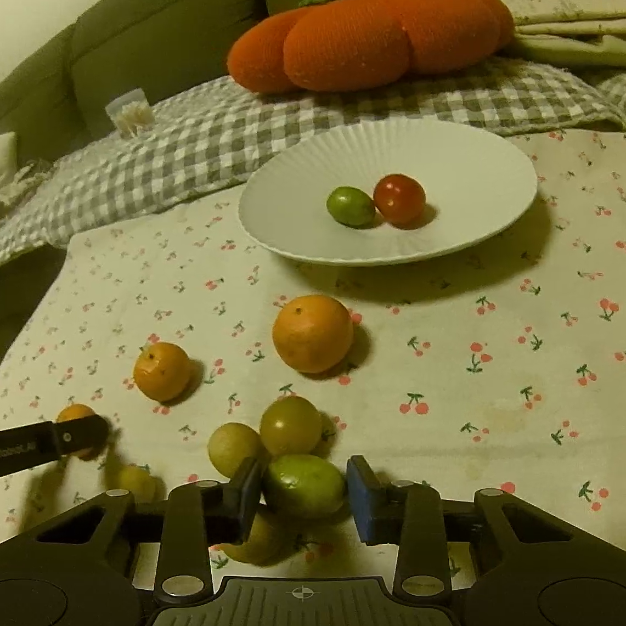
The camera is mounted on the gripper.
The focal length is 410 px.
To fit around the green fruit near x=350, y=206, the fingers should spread 3.5 cm.
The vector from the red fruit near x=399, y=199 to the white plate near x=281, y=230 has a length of 8.0 cm.
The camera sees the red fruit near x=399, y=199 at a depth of 24.6 cm.
